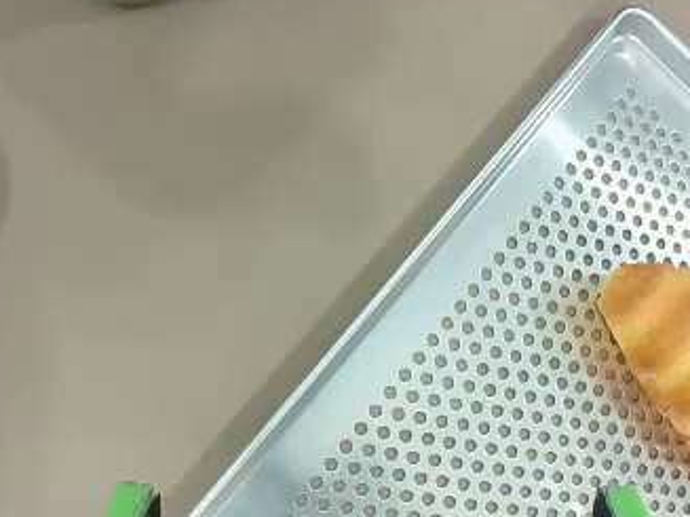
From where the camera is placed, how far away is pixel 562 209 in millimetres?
288

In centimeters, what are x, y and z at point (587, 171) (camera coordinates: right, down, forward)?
(9.6, -3.5, 29.3)

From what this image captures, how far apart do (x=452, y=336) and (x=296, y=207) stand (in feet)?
0.24

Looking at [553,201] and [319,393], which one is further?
[553,201]

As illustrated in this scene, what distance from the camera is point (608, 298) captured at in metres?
0.27

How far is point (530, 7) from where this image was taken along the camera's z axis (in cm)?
30.1

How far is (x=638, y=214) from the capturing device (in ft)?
0.96

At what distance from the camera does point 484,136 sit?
289 millimetres

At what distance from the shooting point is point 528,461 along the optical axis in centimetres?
27.1

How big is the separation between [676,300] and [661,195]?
0.202 ft

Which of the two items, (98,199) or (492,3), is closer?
(98,199)

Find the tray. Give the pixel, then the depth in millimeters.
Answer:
(450, 376), 271 millimeters

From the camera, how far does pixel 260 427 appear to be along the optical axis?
0.849ft

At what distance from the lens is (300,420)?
260 mm

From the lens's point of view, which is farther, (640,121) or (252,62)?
(640,121)

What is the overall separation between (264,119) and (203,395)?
101 mm

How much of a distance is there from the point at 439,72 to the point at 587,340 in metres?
0.12

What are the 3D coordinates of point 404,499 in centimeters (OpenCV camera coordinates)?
(2.0, 8.5, 26.2)
